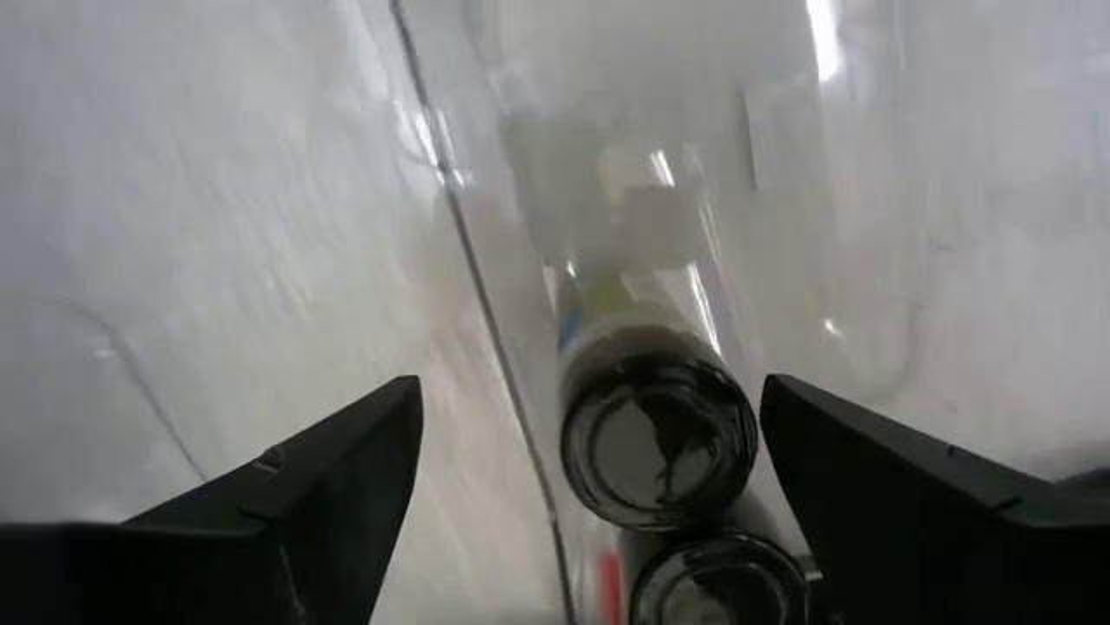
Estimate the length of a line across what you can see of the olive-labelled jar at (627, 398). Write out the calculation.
Physical size ≈ 4.0 cm
Endpoints: (563, 400), (745, 396)
Apparent size = √((745 − 563)² + (400 − 396)²) = 182 px
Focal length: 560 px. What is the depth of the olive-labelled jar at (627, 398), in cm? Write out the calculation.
Distance = focal length × physical size ÷ apparent size = 560 × 4.0 ÷ 182 = 12.3 cm
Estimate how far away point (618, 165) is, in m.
0.21
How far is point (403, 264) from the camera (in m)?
0.23
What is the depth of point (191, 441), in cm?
24.7
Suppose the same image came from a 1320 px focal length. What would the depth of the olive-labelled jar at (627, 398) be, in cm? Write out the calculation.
Distance = focal length × physical size ÷ apparent size = 1320 × 4.0 ÷ 182 = 29.0 cm
